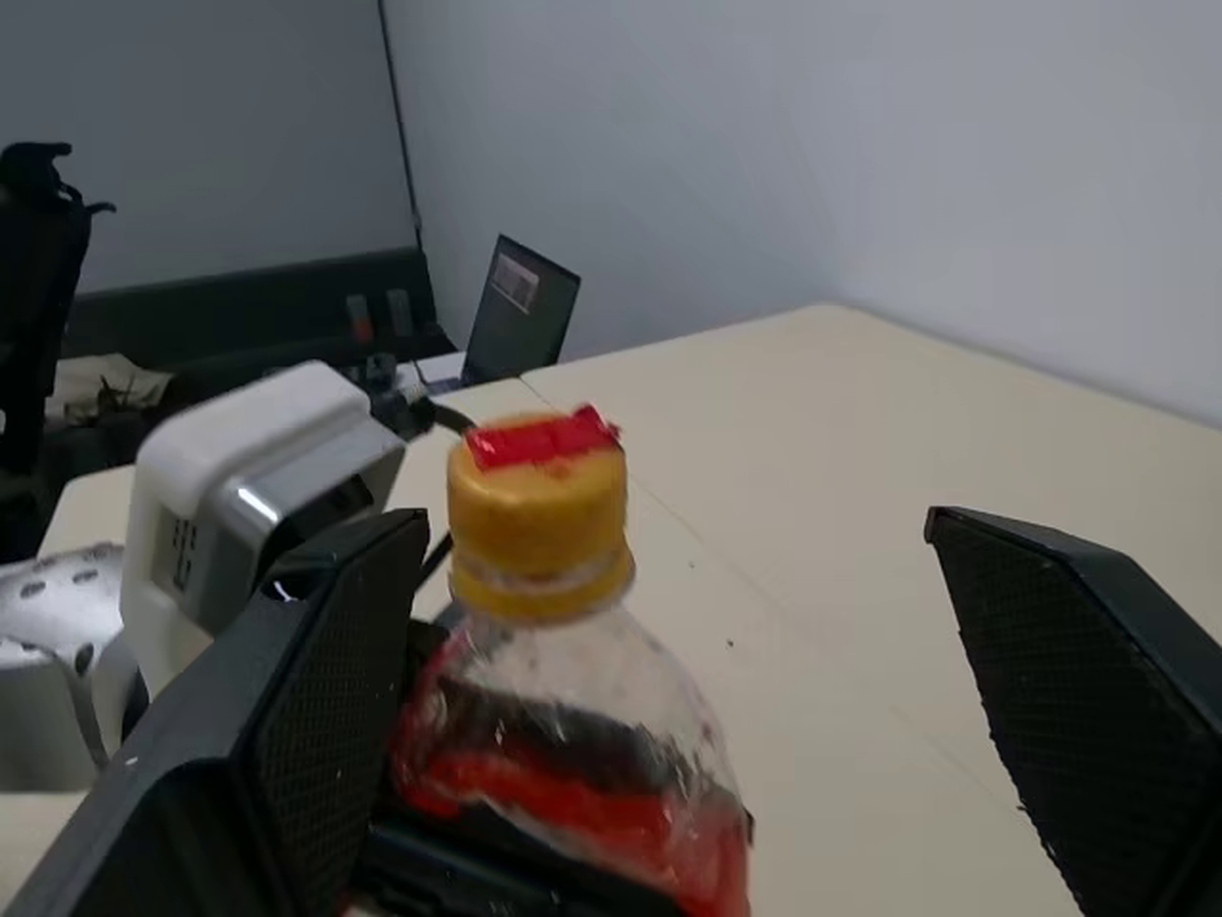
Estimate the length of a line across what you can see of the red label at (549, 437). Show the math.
Physical size ≈ 2.3 cm
Opposite edges: (473, 454), (611, 424)
Size in the image = √((611 - 473)² + (454 - 424)²) = 141 px
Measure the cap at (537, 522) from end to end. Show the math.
Physical size ≈ 3.2 cm
Opposite edges: (531, 415), (544, 619)
Size in the image = √((544 - 531)² + (619 - 415)²) = 204 px
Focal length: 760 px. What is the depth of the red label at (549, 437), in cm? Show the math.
Depth = focal length · physical size / size in the image = 760 · 2.3 / 141 = 12.4 cm
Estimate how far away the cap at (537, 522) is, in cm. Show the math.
Depth = focal length · physical size / size in the image = 760 · 3.2 / 204 = 11.9 cm
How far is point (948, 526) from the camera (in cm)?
10.0
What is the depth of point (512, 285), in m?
0.98
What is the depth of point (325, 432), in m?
0.14
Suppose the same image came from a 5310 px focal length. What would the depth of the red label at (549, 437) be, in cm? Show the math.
Depth = focal length · physical size / size in the image = 5310 · 2.3 / 141 = 86.6 cm
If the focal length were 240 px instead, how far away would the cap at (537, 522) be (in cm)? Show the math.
Depth = focal length · physical size / size in the image = 240 · 3.2 / 204 = 3.8 cm
